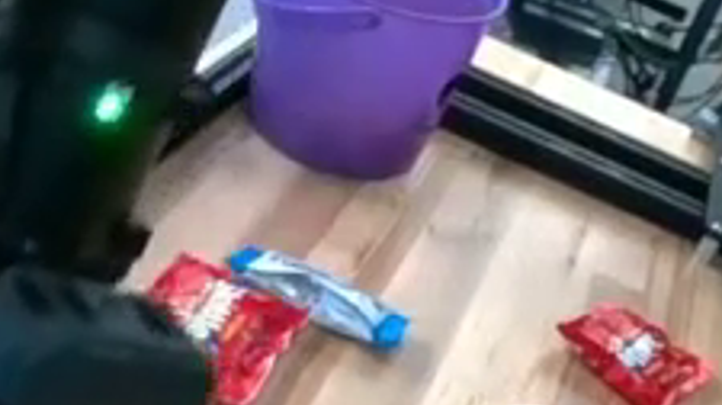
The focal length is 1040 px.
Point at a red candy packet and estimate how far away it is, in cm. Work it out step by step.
Pixel: (239, 319)
Opposite edges: (155, 286), (274, 363)
Span in the image = sqrt((274 - 155)**2 + (363 - 286)**2) = 142 px
Physical span ~ 6.8 cm
Distance = focal length * physical span / span in the image = 1040 * 6.8 / 142 = 49.8 cm
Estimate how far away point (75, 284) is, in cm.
25.3
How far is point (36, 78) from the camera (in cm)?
26.2
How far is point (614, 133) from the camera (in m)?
0.76
